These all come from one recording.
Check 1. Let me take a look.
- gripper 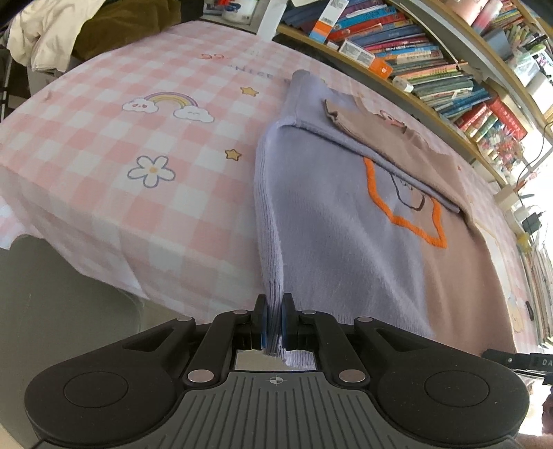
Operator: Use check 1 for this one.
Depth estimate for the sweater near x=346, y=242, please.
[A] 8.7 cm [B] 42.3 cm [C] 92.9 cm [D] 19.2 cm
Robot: D
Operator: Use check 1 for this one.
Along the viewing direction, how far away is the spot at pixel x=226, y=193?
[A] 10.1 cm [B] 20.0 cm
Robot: B
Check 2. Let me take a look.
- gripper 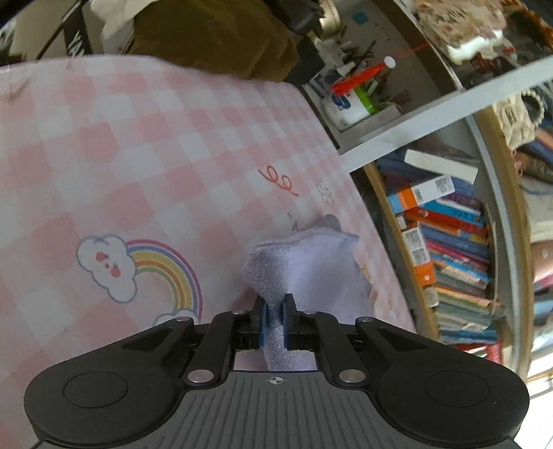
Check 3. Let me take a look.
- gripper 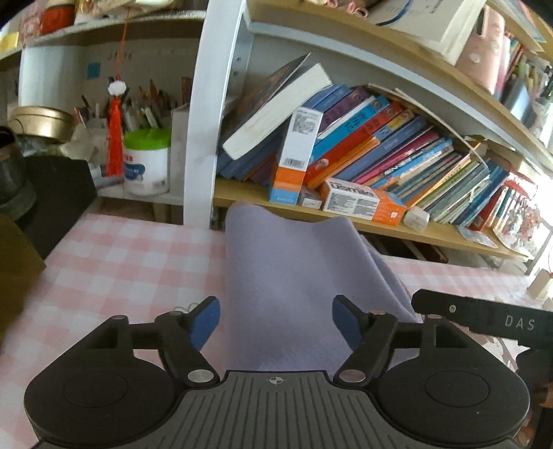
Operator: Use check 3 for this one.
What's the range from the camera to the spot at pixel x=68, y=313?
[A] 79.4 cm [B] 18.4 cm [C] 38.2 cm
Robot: B
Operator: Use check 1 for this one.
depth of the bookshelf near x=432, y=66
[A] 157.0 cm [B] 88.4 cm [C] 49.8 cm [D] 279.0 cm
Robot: C
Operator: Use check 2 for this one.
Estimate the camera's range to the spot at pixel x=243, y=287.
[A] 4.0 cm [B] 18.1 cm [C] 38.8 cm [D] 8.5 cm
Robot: B
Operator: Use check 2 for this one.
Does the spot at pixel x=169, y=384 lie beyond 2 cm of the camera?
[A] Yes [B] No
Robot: A
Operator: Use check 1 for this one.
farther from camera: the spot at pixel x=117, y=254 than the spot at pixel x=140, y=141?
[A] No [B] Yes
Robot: A
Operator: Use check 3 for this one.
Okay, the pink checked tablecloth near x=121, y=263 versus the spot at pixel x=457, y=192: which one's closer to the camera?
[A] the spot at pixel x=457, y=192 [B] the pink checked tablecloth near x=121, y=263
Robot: B
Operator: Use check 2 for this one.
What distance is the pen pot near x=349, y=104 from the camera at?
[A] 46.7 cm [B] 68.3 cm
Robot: A
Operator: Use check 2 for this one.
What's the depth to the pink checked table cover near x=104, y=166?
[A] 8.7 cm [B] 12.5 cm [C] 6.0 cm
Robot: B
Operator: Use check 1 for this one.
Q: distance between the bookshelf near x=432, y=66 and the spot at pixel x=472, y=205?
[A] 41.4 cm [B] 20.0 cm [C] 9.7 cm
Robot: A
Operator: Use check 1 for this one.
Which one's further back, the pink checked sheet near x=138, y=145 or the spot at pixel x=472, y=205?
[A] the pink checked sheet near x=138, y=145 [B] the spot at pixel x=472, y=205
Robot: B
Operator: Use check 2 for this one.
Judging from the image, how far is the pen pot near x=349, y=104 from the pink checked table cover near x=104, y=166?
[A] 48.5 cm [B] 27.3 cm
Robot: A
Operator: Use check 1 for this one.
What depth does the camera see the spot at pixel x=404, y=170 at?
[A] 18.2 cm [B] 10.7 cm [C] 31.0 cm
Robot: C
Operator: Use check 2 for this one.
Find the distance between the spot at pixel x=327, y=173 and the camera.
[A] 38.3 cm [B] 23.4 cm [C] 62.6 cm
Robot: A
